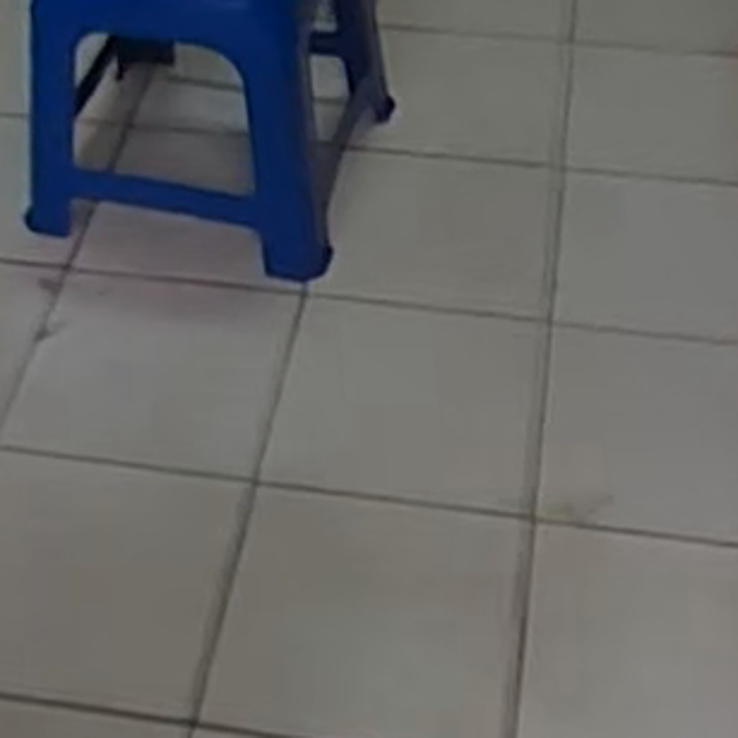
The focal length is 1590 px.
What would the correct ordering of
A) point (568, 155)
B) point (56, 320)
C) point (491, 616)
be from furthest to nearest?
point (568, 155), point (56, 320), point (491, 616)

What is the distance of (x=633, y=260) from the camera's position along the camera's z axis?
1.347 meters

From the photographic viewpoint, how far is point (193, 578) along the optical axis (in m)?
1.148

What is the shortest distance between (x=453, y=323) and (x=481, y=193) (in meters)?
0.169

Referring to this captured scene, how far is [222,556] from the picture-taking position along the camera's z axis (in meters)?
1.151

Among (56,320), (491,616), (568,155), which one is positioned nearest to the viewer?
(491,616)

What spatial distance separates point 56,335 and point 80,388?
0.196 ft

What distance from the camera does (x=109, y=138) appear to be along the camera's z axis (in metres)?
1.465

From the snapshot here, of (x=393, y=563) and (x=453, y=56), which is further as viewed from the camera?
(x=453, y=56)

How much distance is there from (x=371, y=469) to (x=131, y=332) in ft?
0.783

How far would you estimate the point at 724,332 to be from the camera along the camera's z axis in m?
1.289

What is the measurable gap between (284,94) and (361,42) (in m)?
0.183

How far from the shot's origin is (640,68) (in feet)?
5.114

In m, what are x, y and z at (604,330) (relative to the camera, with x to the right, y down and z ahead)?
(0.189, -0.032, 1.286)

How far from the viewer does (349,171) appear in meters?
1.439

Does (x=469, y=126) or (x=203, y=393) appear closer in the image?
(x=203, y=393)

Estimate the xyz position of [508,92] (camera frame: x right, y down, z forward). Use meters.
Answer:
(0.134, -0.266, 1.515)

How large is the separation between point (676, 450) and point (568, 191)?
1.021ft

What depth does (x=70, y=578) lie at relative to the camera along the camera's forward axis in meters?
1.152

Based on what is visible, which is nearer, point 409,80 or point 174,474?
point 174,474

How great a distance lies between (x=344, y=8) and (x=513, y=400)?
39.7cm

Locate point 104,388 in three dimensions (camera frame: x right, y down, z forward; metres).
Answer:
(-0.205, 0.015, 1.229)

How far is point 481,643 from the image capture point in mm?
1103
